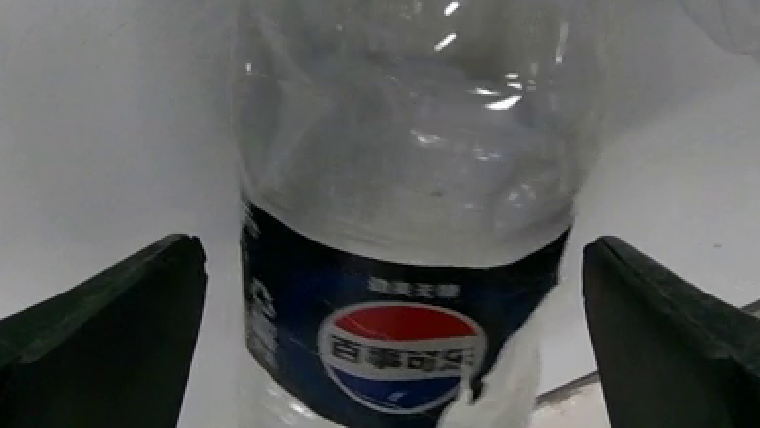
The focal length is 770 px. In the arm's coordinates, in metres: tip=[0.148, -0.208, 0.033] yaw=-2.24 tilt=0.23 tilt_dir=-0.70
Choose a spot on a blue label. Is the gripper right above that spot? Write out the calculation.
Blue label: at (376, 344)
Spot straight below the gripper: (393, 243)
Offset right in the image ≈ -0.001 m
Offset up in the image ≈ 0.014 m (measured in the arm's xy plane; from this camera angle, the point appears below the landing spot)
Image right, in the arm's axes = (cos(yaw), sin(yaw)) = (cos(-2.24), sin(-2.24)) = (-0.620, -0.784)
Image up, in the arm's axes = (-sin(yaw), cos(yaw)) = (0.784, -0.620)
Move = offset right · image right + offset up · image up = -0.001 · (-0.620, -0.784) + 0.014 · (0.784, -0.620) = (0.012, -0.008) m
Target = tip + move = (0.148, -0.208) + (0.012, -0.008) = (0.160, -0.216) m
Length of the move = √(0.012² + (-0.008)²) = 0.014 m
Lined up (within 0.02 m)? 0.014 < 0.02, so yes
